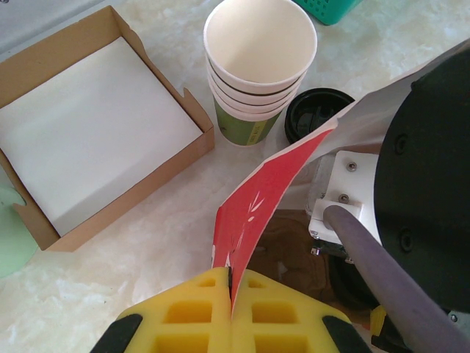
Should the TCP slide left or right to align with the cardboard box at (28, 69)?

Left, that's it.

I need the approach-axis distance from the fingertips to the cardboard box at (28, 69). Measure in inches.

Roughly 11.5 in ahead of the tips.

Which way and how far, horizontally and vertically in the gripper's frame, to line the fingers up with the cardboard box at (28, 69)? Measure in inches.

It's 9.6 in left and 1.6 in up in the gripper's frame.

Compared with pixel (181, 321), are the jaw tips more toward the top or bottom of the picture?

The jaw tips are closer to the top edge than pixel (181, 321).

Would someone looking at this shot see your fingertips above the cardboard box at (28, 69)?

No.

